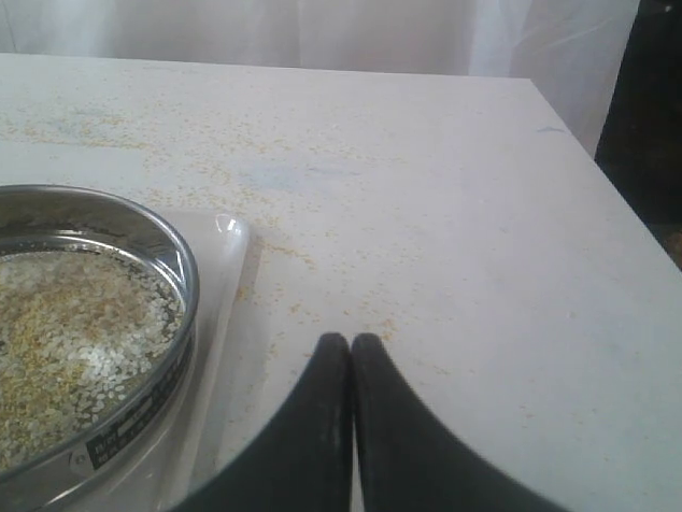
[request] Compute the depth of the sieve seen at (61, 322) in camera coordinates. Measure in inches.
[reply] I'd estimate 12.4 in.
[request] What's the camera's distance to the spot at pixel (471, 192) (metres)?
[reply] About 0.466 m.
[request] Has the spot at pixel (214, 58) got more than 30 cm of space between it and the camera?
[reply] yep
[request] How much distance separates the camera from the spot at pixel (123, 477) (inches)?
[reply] The depth is 9.9 in.
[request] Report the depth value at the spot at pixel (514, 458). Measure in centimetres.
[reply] The spot at pixel (514, 458) sits about 27.4 cm away.
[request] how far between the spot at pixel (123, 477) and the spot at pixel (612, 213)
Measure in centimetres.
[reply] It comes to 40.6 cm.
